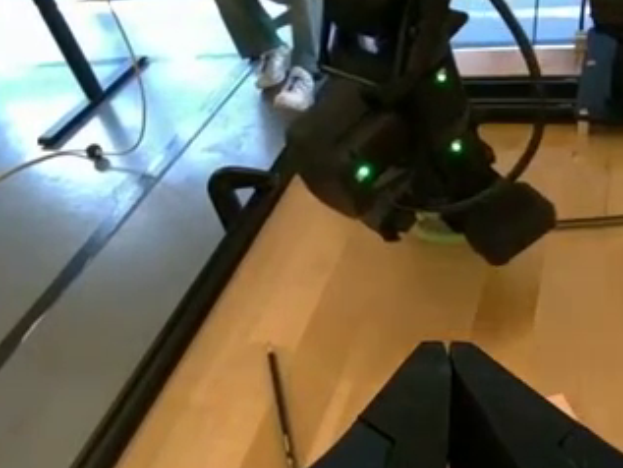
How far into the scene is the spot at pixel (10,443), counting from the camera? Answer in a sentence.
I'd say 1.68 m.

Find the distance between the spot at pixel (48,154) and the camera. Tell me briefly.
2.89 m.

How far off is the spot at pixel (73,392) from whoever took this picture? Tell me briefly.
1.77 m.

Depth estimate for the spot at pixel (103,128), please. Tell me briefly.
Close to 2.97 m.

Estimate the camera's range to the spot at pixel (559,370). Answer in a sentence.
The depth is 0.45 m.

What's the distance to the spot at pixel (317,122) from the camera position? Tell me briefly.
About 0.40 m from the camera.

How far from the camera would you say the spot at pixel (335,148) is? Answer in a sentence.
The depth is 0.40 m.

